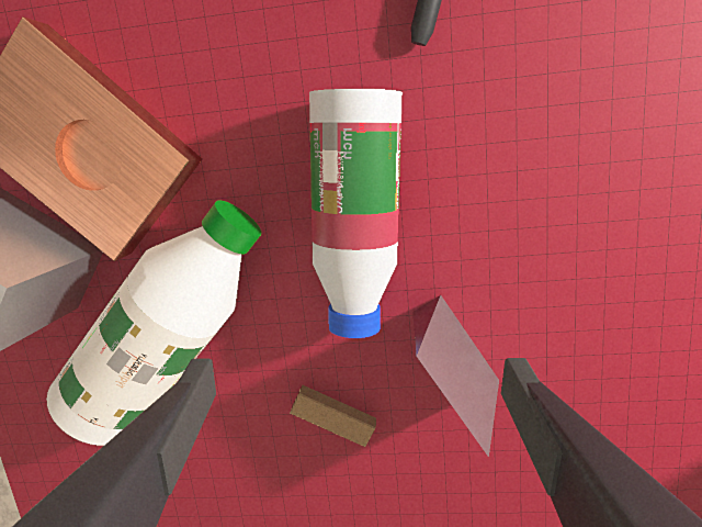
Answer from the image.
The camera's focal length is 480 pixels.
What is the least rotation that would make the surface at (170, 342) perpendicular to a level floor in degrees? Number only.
61
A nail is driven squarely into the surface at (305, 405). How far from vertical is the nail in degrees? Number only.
0
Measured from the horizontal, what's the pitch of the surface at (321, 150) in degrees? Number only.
41
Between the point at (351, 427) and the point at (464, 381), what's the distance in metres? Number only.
0.087
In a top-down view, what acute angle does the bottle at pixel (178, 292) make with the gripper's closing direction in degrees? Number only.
50
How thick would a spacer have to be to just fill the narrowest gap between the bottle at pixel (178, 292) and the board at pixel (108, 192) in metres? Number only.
0.016
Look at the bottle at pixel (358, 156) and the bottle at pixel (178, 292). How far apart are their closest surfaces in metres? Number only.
0.029
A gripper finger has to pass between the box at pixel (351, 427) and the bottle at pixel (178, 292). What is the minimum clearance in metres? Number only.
0.067
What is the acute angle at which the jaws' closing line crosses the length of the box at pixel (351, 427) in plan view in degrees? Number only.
25
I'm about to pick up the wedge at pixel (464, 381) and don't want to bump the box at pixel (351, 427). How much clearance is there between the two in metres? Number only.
0.062
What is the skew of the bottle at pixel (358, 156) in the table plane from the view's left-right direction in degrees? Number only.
90
